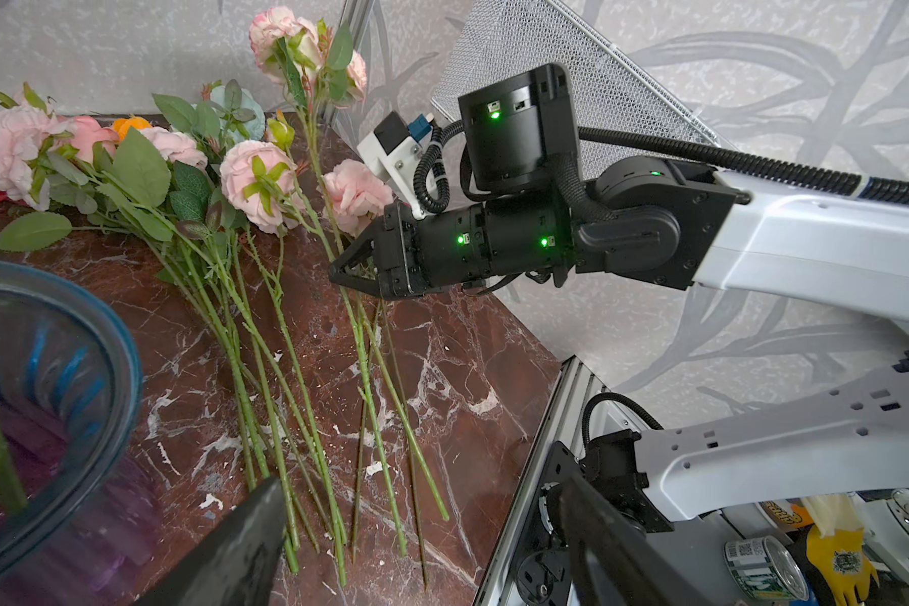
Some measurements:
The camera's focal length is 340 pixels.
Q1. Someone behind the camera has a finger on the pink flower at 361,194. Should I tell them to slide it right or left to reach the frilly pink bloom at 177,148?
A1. left

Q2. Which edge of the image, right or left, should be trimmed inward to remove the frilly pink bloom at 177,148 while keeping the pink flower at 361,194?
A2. left

